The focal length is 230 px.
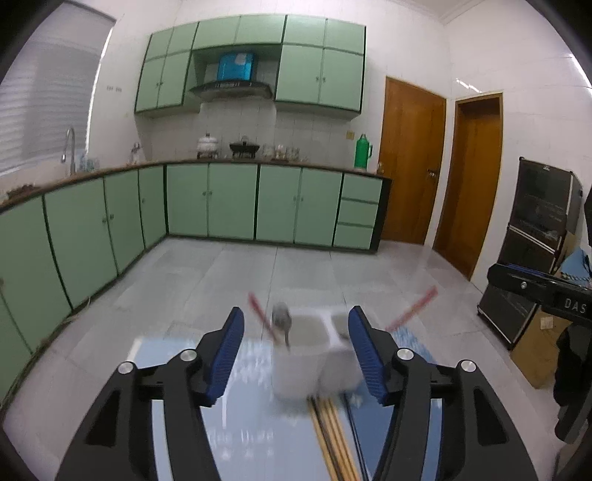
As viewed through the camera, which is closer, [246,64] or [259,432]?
[259,432]

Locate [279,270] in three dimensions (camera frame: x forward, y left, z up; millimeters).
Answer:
(1730, 128, -144)

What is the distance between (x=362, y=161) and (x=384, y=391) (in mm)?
2092

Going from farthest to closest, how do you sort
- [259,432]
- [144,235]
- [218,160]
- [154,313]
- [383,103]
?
[383,103], [218,160], [144,235], [154,313], [259,432]

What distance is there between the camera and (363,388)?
0.311m

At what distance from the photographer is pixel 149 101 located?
62.50 inches

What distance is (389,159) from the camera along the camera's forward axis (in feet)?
7.592

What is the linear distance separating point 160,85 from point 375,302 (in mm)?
2803

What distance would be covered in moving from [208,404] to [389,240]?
2.925 metres

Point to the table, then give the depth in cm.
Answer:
(244, 426), 23.7 cm

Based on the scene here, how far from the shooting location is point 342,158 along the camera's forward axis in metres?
2.323

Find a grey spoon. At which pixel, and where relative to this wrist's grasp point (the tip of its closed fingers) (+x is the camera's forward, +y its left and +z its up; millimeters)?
(282, 322), offset (152, 17, -56)

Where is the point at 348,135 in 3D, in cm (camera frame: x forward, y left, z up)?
(221.7, -57.5, 127.7)

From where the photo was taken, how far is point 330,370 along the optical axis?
0.900ft

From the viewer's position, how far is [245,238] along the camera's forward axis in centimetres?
211.3

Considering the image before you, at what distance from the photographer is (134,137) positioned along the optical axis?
1.775 meters

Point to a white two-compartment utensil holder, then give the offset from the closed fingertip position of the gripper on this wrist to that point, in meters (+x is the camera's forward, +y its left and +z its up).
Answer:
[315, 355], offset (0.113, -0.022, -0.085)

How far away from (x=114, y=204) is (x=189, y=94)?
1395 millimetres

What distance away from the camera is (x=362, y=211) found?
2.004 metres

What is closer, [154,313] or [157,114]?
[154,313]

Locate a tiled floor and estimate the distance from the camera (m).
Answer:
[296, 270], 1.757 m
